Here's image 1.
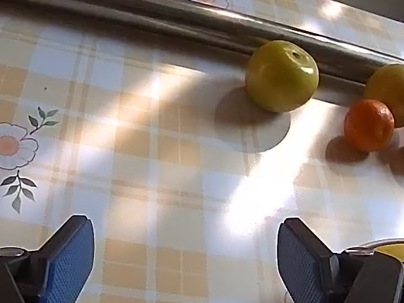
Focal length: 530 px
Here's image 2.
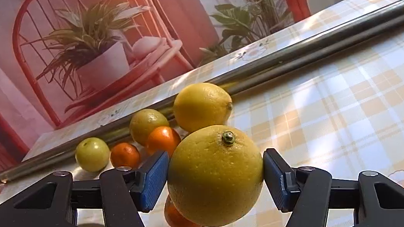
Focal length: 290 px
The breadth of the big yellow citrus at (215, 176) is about 43 millimetres.
